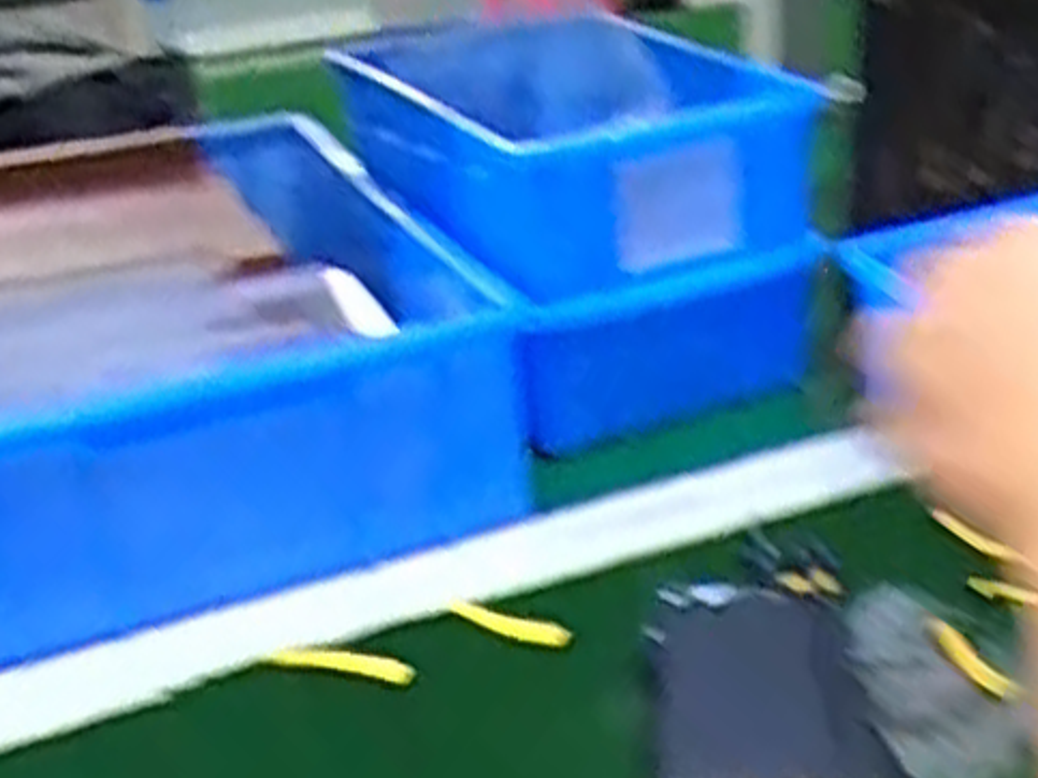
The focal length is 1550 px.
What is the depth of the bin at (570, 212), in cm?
66.4
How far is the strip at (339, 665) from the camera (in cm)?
47.6
